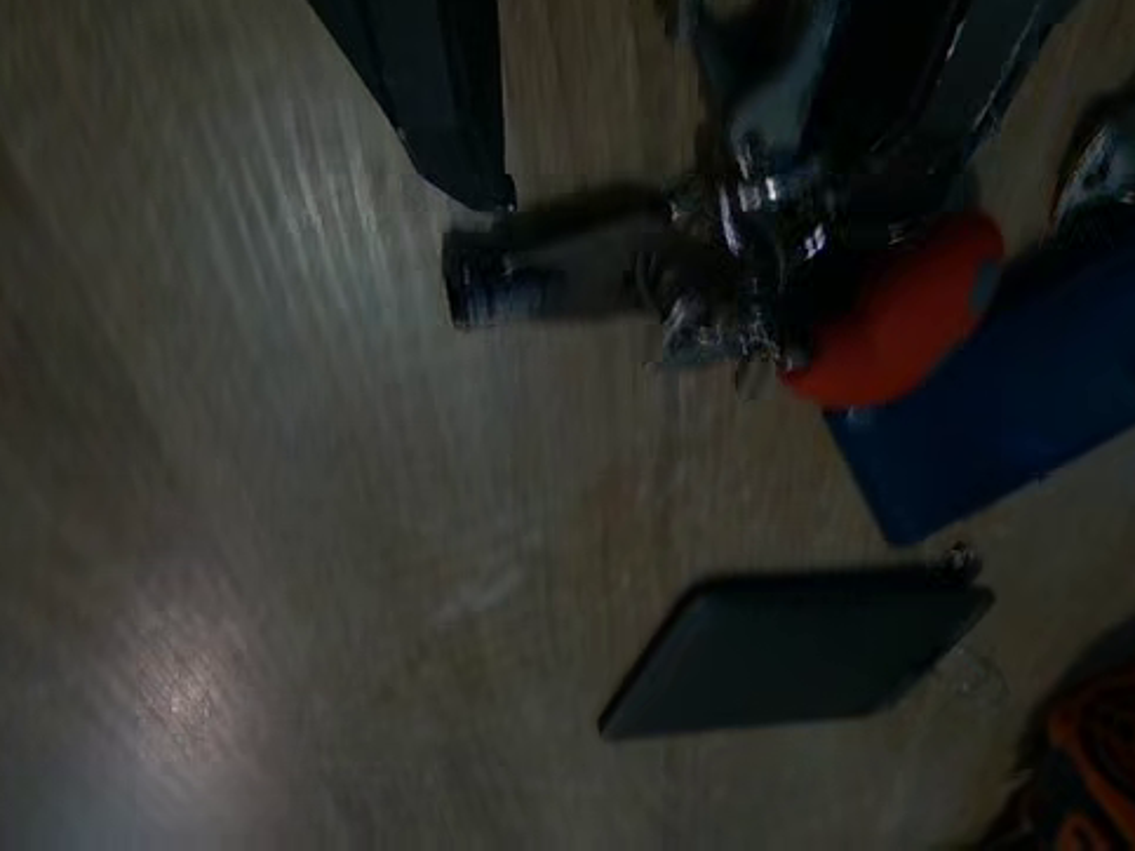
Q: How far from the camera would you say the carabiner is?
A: 13.4 cm
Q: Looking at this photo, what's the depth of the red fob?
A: 15.6 cm
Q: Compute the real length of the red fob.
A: 4.4 cm
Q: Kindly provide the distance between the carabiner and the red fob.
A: 5.6 cm
